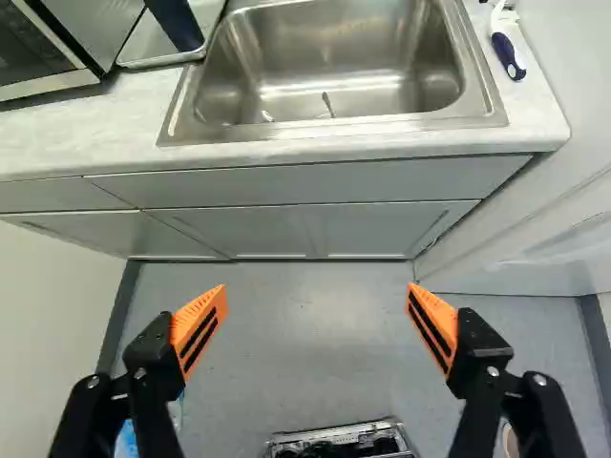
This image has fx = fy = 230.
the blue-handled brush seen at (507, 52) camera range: 39 centimetres
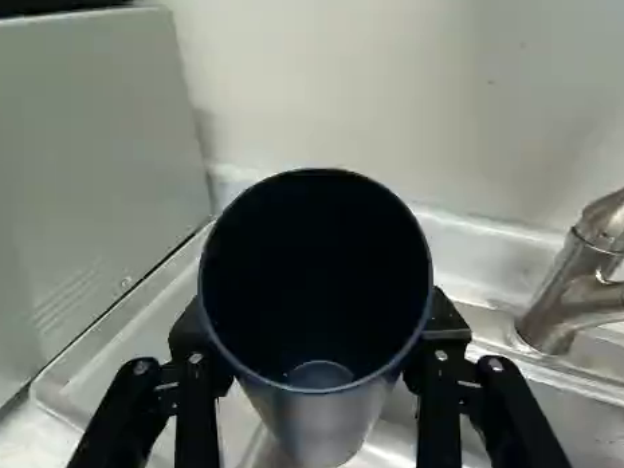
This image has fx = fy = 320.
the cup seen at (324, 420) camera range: 12 centimetres
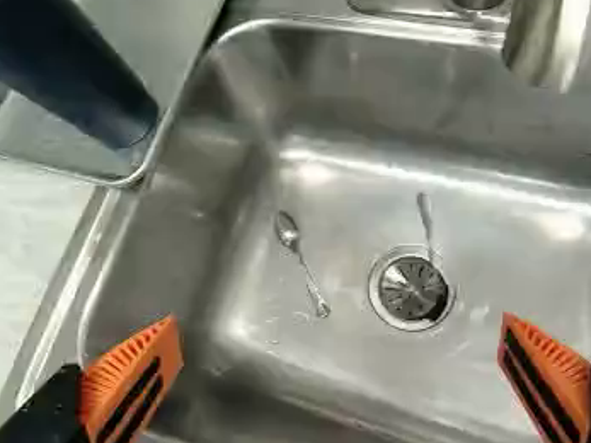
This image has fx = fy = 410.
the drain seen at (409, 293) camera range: 53 centimetres
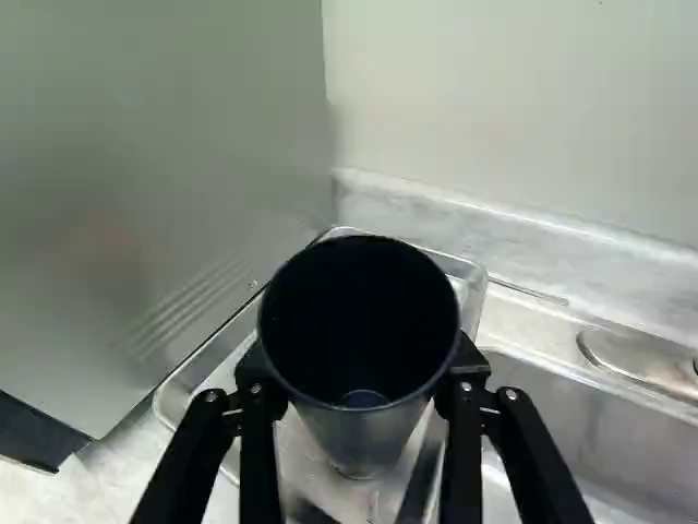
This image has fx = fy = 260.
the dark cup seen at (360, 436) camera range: 11 centimetres
